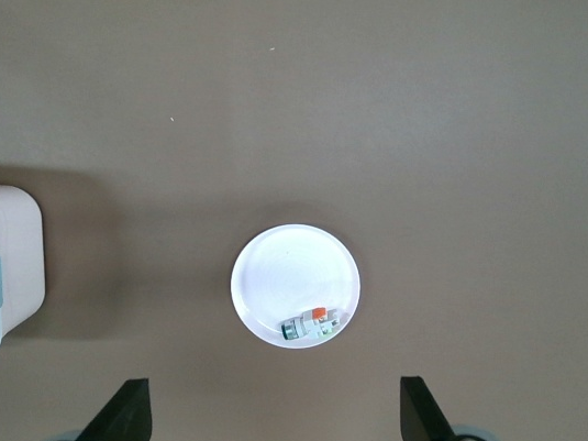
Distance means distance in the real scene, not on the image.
### How far off is the point at (345, 244) from the point at (409, 176)? Roughly is fine.
~13 cm

### need distance the point at (300, 300) to the point at (177, 169)
Roughly is fine.
~26 cm

### What's the camera's distance to the point at (142, 134)? Roughly is fine.
~60 cm

### What's the camera depth reading for the point at (300, 300)? Roughly is fine.
~62 cm

### camera to the point at (191, 400) distance pls
Roughly is fine.
~66 cm

### Compute the depth of the point at (177, 169) in camera coordinates. Roughly is fine.
~61 cm

